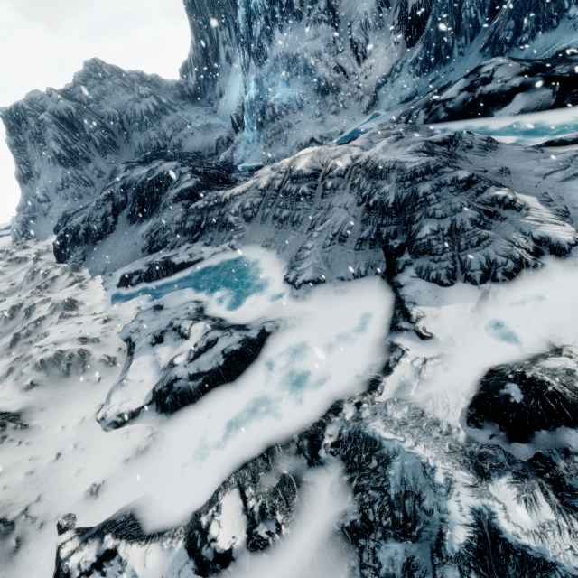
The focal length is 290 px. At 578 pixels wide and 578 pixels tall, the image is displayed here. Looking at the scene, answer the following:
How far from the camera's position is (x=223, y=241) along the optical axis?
35.1ft

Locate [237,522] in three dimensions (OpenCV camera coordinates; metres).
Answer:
(-0.63, 2.86, 3.54)

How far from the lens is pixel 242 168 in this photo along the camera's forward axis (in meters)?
20.2

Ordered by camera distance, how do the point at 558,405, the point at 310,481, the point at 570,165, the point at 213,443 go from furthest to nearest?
1. the point at 570,165
2. the point at 213,443
3. the point at 310,481
4. the point at 558,405

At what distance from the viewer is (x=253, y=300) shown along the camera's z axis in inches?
301

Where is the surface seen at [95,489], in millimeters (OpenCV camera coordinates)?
(-3218, 3323, 4801)

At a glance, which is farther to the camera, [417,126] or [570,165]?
[417,126]

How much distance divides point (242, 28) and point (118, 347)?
1181 inches

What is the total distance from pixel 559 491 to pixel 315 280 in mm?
4931

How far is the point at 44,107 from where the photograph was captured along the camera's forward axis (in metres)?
27.8

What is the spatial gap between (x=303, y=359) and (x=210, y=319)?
2880 mm

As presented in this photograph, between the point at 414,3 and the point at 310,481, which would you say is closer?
the point at 310,481

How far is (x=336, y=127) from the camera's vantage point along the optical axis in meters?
16.7

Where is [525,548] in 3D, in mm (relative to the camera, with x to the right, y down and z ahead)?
(1954, 2148, 2391)

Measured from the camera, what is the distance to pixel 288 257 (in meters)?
8.12

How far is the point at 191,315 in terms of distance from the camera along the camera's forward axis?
299 inches

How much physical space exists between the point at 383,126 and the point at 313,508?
12.5 m

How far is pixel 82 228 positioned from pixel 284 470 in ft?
63.0

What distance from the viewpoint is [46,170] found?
92.3 ft

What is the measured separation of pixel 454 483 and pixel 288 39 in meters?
29.7

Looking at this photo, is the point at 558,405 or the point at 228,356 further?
the point at 228,356

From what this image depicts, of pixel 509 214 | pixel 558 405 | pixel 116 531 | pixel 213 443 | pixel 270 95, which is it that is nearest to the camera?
pixel 558 405

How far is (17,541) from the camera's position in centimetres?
434
